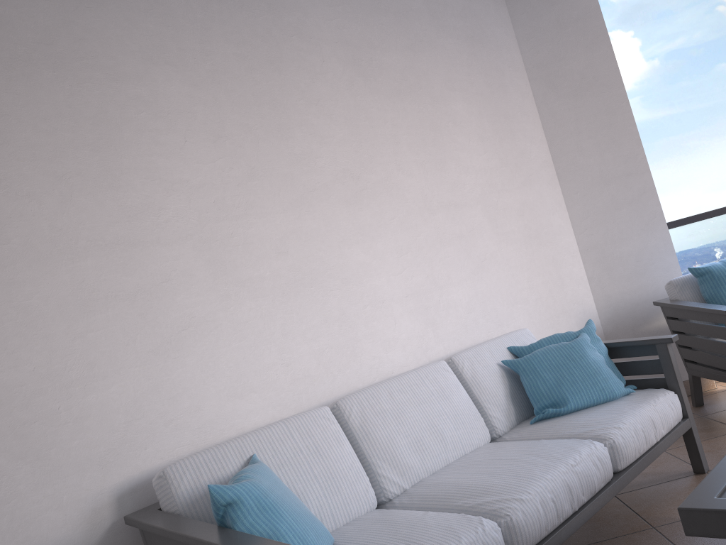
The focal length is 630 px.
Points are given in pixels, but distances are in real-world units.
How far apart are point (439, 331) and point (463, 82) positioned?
1.53 metres

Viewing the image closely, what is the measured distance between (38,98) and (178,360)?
95 cm

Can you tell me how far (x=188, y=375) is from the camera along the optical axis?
2115mm

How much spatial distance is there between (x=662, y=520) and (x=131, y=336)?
2029 millimetres

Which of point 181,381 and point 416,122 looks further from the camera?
point 416,122

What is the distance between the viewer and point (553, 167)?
4.10 metres

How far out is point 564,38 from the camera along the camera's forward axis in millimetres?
4155

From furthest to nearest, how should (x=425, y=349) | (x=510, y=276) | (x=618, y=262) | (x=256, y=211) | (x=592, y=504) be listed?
(x=618, y=262)
(x=510, y=276)
(x=425, y=349)
(x=256, y=211)
(x=592, y=504)

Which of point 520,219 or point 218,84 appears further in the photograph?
point 520,219

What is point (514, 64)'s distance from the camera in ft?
13.3

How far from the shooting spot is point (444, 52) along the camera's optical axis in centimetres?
357

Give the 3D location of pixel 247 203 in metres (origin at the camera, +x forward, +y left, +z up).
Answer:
(2.43, 0.45, 0.27)

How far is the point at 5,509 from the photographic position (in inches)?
66.3

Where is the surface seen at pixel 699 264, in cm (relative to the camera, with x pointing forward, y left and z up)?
(438, -234, 6)

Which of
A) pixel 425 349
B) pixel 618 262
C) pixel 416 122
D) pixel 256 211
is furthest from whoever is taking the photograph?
pixel 618 262

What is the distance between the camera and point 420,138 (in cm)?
324

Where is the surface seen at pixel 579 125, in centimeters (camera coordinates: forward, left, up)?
(412, -142, 96)

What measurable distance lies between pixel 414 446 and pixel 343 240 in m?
0.92

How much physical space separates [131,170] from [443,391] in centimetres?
145

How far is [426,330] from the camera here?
116 inches

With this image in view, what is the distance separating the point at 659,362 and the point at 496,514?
137 centimetres

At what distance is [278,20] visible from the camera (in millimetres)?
2768

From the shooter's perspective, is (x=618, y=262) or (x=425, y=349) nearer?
(x=425, y=349)
